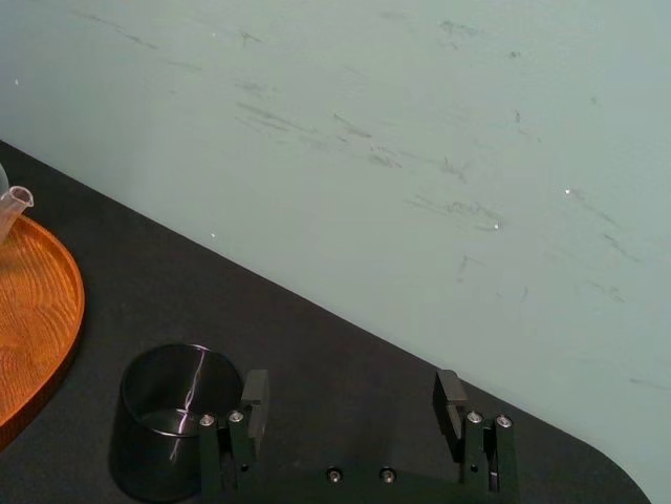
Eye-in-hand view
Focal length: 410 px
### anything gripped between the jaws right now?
No, the jaws are open with nothing between them, though the left finger is right up against or in front of a black cup.

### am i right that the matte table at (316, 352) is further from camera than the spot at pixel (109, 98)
Nope.

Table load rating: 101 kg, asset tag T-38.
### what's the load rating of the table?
101 kg

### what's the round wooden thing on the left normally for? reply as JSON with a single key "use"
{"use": "holding, serving or carrying items such as drinkware"}

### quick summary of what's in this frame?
An open black gripper over a dark tabletop with a glossy black cup by its left finger, part of a round wooden tray with a clear spouted item at the left edge, and a scuffed pale green surface beyond.

